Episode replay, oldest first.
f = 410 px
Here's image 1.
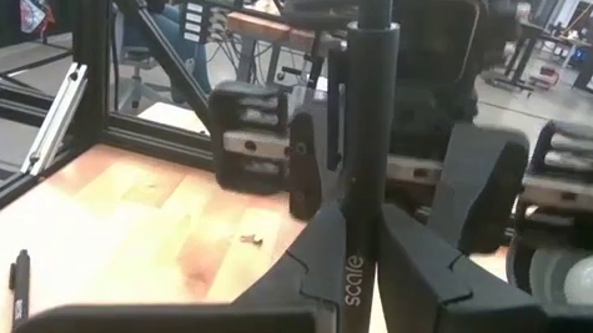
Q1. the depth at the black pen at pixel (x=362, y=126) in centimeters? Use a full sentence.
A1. Looking through the camera, the black pen at pixel (x=362, y=126) is about 8.7 centimetres away.

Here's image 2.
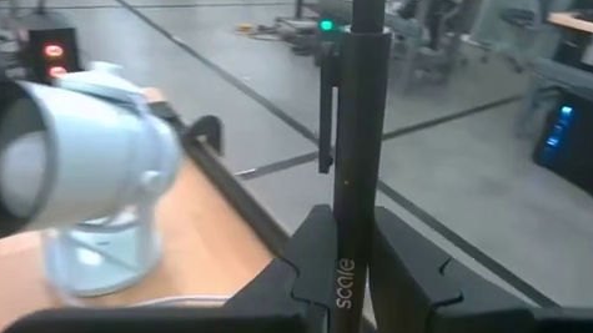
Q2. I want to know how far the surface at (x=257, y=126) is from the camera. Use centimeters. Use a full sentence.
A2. The surface at (x=257, y=126) is at a depth of 240.7 centimetres.

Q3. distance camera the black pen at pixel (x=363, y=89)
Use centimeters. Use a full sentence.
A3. The image puts the black pen at pixel (x=363, y=89) at a depth of 8.5 centimetres.

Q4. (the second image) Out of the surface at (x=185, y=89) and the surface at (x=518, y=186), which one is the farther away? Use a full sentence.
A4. Measured from the camera, the farther of the surface at (x=185, y=89) and the surface at (x=518, y=186) is the surface at (x=185, y=89).

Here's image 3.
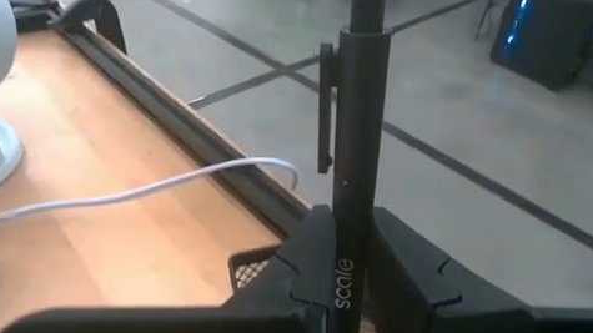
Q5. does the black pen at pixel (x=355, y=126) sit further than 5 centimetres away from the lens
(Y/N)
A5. Y.

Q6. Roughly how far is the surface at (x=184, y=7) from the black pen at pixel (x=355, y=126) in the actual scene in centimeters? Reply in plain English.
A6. Straight-line distance, the surface at (x=184, y=7) to the black pen at pixel (x=355, y=126): 288.8 centimetres.

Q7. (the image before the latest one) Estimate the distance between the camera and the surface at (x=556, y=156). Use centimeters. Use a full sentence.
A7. From where the picture was taken, the surface at (x=556, y=156) is about 225.7 centimetres away.

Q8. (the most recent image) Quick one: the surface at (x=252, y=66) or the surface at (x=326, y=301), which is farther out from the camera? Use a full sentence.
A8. Of the two, the surface at (x=326, y=301) and the surface at (x=252, y=66), the farther is the surface at (x=252, y=66).

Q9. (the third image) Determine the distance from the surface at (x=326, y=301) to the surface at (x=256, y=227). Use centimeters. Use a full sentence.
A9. distance from the surface at (x=326, y=301) to the surface at (x=256, y=227) is roughly 20.5 centimetres

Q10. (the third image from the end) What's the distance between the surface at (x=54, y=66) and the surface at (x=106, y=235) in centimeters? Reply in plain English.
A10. Straight-line distance, the surface at (x=54, y=66) to the surface at (x=106, y=235): 267.3 centimetres.

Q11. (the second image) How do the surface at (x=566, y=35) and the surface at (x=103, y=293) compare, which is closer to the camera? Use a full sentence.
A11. Comparing how far the surface at (x=566, y=35) and the surface at (x=103, y=293) are from the camera, the nearer is the surface at (x=103, y=293).

